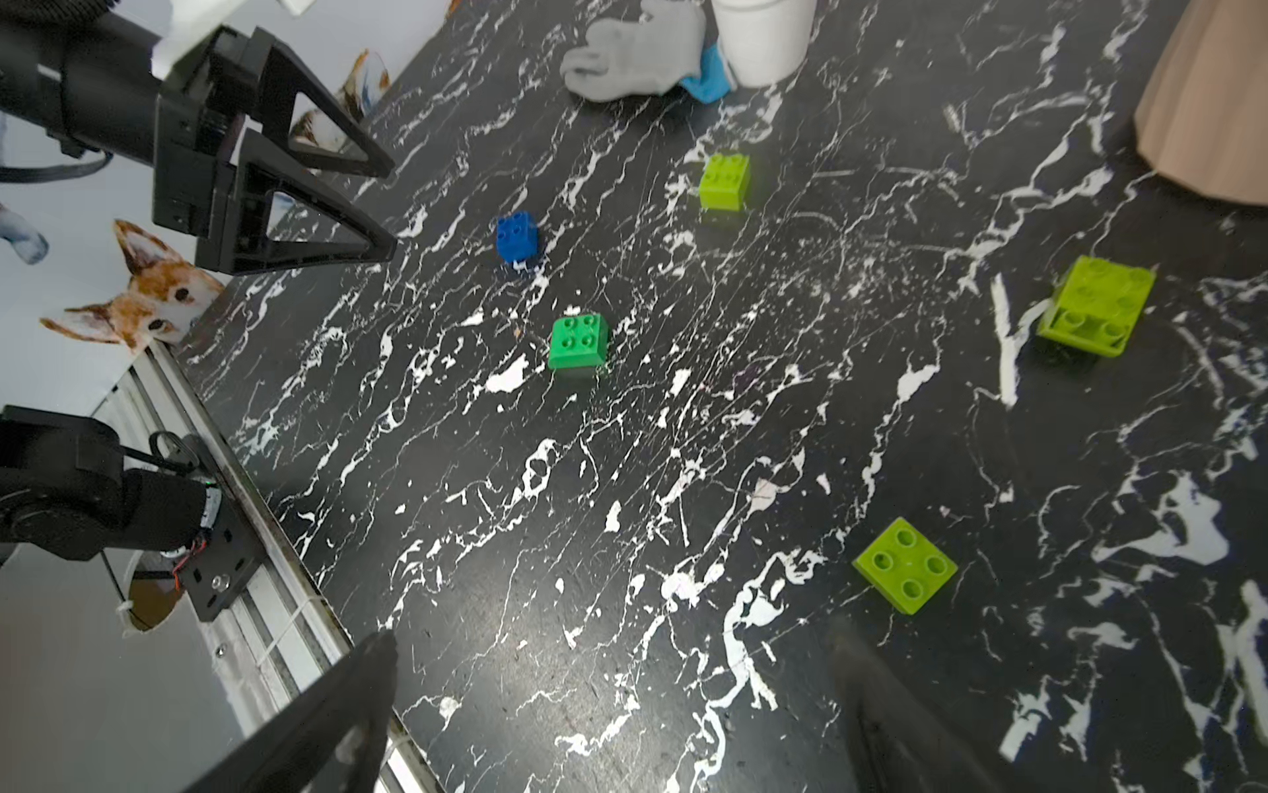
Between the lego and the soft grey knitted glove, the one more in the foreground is the lego.
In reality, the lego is two inches wide.
